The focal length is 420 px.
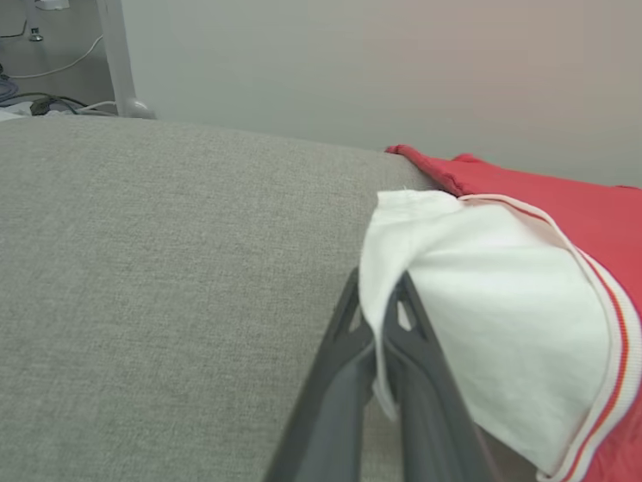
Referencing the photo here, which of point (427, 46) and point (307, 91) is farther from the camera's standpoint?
point (307, 91)

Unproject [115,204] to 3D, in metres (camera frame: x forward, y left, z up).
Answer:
(0.274, 0.127, 0.023)

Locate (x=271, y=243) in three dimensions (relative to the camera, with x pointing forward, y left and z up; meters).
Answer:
(0.258, 0.029, -0.002)

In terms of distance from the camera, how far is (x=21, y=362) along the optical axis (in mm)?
191

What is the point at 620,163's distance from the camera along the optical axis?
2.030 feet

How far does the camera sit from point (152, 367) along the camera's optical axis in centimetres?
19.3

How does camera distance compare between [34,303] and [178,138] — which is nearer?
[34,303]

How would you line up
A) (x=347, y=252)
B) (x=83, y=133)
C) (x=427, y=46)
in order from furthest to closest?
(x=427, y=46), (x=83, y=133), (x=347, y=252)

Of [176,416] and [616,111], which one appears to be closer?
[176,416]

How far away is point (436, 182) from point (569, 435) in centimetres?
24.2

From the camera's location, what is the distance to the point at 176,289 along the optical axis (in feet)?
0.74

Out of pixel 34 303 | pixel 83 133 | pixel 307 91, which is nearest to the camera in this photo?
pixel 34 303

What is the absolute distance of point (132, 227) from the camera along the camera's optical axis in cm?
25.9

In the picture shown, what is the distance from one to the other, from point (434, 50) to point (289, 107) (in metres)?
0.21

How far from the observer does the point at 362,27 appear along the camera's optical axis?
52.3 cm

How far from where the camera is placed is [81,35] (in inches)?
56.25

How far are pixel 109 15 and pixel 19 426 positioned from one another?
0.54m

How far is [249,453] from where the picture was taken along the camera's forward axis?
169mm

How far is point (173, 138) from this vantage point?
0.35m

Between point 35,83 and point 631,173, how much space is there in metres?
1.39

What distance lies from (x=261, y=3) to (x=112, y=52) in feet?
0.70

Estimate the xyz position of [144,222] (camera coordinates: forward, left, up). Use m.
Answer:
(0.263, 0.106, 0.011)

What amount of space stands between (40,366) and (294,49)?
18.82 inches
